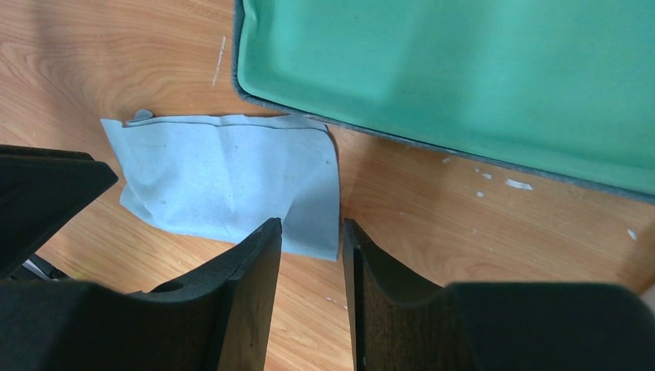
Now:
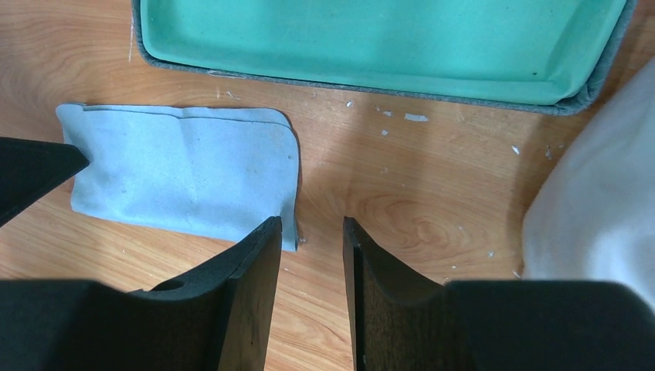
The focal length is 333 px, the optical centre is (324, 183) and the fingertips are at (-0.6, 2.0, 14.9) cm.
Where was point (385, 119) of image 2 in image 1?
[483, 181]
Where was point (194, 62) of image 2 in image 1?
[289, 102]
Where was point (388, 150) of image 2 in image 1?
[481, 212]
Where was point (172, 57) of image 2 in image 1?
[266, 94]
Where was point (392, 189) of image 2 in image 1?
[478, 251]
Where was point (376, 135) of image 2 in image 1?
[470, 196]
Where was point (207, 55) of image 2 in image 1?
[302, 96]
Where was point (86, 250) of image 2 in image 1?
[141, 255]
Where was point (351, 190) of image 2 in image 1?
[430, 245]
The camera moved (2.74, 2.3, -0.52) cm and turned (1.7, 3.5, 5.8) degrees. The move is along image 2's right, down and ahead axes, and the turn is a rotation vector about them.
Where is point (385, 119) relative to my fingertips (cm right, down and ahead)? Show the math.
In image 1: (483, 181)
Lens distortion: small
Without the rotation = (483, 181) rotated by (-1.7, -3.5, -5.8) degrees = (458, 176)
Parallax in x = 458 - 385 = 73 px
Pixels from centre = 458 - 324 = 134 px
Depth = (focal length * move right - pixels from centre * move ahead) / parallax = (333 * 2.74 - 134 * (-0.52)) / 73 = (912.42 - (-69.68)) / 73 = 982.1 / 73 = 13.5 cm
Right of the camera = (x - centre x) * depth / focal length = (385 - 324) * 13.5 / 333 = 2.5 cm
Down from the camera = (y - centre y) * depth / focal length = (119 - 183) * 13.5 / 333 = -2.6 cm
From the fingertips = (right, down, depth) - fingertips = (2.5, -2.6, 13.5) - (-0.6, 2.0, 14.9) = (3.1, -4.6, -1.4) cm
Between the fingers? no
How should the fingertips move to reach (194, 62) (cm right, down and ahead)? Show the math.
In image 1: (289, 102)
Lens distortion: small
Without the rotation = (289, 102) rotated by (-1.7, -3.5, -5.8) degrees = (261, 117)
Parallax in x = 261 - 194 = 67 px
Pixels from centre = 261 - 324 = -63 px
Depth = (focal length * move right - pixels from centre * move ahead) / parallax = (333 * 2.74 - (-63) * (-0.52)) / 67 = (912.42 - 32.76) / 67 = 879.66 / 67 = 13.1 cm
Right of the camera = (x - centre x) * depth / focal length = (194 - 324) * 13.1 / 333 = -5.1 cm
Down from the camera = (y - centre y) * depth / focal length = (62 - 183) * 13.1 / 333 = -4.8 cm
From the fingertips = (right, down, depth) - fingertips = (-5.1, -4.8, 13.1) - (-0.6, 2.0, 14.9) = (-4.5, -6.8, -1.8) cm
Between the fingers? no
